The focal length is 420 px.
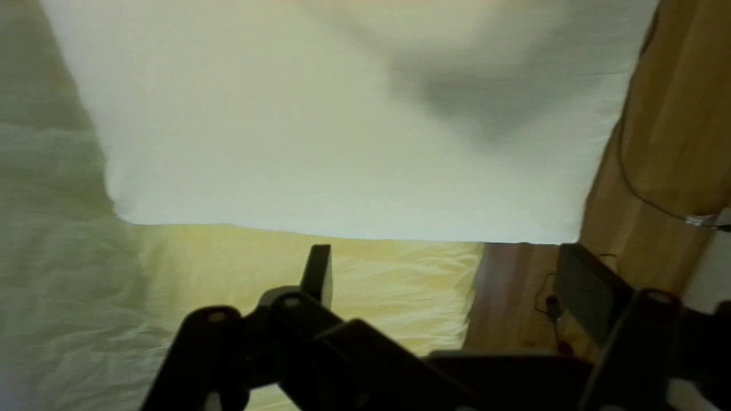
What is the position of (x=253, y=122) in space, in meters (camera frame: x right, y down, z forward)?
(-0.132, -0.099, 0.483)

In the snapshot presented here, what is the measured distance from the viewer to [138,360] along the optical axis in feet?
3.381

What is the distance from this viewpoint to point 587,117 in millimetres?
433

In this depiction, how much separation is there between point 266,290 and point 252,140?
0.417 m

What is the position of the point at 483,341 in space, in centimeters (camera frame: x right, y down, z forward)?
(53.8, 62.4, 196.3)

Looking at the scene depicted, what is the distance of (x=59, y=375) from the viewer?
110.8 centimetres

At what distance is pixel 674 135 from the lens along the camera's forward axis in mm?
1318

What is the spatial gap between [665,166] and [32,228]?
1.726m

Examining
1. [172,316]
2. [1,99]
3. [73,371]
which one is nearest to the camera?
[1,99]

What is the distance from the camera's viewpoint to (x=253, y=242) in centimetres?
76.3

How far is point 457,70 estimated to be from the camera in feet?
1.351

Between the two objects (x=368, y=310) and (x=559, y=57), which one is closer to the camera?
(x=559, y=57)

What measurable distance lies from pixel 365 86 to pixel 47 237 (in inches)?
29.30

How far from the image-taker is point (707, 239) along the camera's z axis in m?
1.516

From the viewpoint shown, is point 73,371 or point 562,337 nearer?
point 73,371

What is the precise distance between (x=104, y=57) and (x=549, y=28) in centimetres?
47.8

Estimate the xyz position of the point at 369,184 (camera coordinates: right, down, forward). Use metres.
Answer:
(0.001, -0.028, 0.500)

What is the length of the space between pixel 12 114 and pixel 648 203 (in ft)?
5.689

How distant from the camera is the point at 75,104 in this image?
0.644 metres

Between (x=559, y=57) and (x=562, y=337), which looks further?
(x=562, y=337)

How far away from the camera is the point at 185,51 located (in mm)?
456

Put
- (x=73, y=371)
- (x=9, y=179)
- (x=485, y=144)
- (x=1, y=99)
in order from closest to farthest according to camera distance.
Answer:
(x=485, y=144)
(x=1, y=99)
(x=9, y=179)
(x=73, y=371)

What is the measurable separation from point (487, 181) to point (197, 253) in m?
0.567
